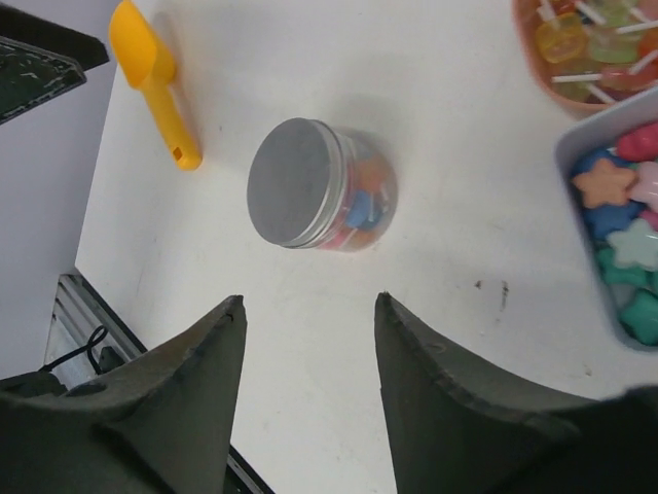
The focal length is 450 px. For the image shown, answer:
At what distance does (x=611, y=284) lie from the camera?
212 millimetres

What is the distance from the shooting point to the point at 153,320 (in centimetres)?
51.4

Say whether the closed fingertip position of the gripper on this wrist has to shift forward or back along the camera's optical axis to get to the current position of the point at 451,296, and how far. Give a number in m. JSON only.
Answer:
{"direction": "forward", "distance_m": 0.134}

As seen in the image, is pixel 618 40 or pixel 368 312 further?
pixel 368 312

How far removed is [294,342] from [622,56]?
0.283m

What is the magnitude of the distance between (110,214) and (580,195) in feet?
1.897

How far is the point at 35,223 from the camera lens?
661 millimetres

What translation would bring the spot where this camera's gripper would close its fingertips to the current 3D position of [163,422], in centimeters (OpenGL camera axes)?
(-1.8, -0.7, 8.4)

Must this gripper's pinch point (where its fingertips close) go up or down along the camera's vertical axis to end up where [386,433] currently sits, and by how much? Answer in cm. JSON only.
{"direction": "down", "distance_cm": 11.0}

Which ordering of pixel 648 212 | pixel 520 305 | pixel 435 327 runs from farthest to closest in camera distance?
pixel 435 327
pixel 520 305
pixel 648 212

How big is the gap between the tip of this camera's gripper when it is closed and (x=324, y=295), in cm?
20.1

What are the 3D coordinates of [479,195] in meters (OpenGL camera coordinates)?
(0.092, 0.032, -0.276)

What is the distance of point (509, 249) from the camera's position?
262 millimetres

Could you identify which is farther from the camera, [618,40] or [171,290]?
[171,290]

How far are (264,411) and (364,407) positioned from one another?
108mm

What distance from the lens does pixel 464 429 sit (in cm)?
6.2

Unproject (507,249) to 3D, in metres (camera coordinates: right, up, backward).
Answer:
(0.104, -0.002, -0.263)

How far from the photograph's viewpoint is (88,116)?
0.661m

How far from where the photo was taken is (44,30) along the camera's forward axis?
0.227 m

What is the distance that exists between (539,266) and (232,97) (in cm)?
32.9

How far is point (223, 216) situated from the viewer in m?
0.441

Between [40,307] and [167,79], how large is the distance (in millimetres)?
462

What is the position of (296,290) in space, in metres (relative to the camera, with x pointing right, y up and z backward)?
(-0.027, -0.036, -0.370)

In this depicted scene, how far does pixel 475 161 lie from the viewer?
0.279 meters

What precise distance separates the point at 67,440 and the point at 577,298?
0.821ft

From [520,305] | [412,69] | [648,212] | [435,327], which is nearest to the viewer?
[648,212]
